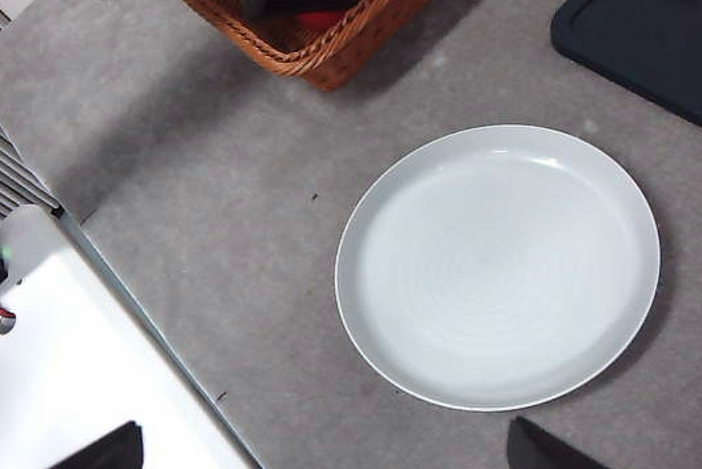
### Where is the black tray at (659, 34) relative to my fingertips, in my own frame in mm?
Move the gripper 213 mm right, 87 mm up and 315 mm forward.

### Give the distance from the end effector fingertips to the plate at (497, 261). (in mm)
271 mm in a straight line.

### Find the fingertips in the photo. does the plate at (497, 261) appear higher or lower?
The plate at (497, 261) is higher in the photo.

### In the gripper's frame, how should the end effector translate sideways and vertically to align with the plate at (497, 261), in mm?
Aligning the claw with the plate at (497, 261) in gripper coordinates takes 104 mm right and 43 mm down.

